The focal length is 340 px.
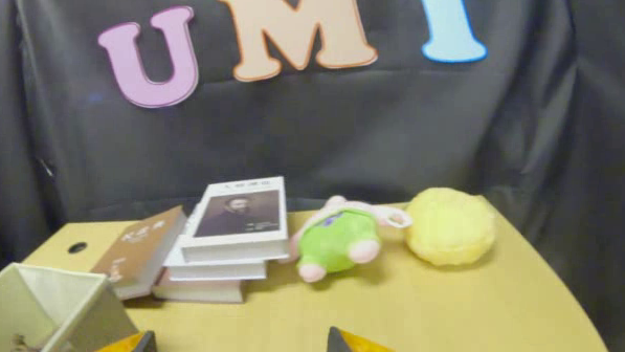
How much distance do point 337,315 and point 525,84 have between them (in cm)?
83.2

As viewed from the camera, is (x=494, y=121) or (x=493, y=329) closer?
(x=493, y=329)

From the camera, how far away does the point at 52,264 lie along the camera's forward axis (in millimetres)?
618

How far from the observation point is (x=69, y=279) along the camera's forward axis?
315 millimetres

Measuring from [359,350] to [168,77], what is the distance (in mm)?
933

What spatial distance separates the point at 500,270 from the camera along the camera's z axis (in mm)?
519

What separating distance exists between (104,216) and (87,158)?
0.238 m

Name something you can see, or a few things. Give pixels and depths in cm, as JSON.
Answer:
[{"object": "open storage box", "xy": [16, 328], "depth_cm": 30.5}]

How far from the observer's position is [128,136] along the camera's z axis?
91.9 centimetres

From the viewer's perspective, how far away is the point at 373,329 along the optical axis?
1.416 feet

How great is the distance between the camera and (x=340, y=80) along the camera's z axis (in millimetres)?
838

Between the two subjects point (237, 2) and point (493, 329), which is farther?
point (237, 2)

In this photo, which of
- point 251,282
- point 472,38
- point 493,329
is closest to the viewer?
point 493,329

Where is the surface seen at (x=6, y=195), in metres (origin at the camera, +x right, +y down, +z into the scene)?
(-0.915, 0.043, 0.738)

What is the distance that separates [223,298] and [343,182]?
0.519 meters

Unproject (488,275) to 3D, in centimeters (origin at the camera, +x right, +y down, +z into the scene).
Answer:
(31.1, 18.1, 51.4)

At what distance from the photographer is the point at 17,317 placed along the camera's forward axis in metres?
0.314

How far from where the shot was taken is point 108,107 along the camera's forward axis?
2.910 feet
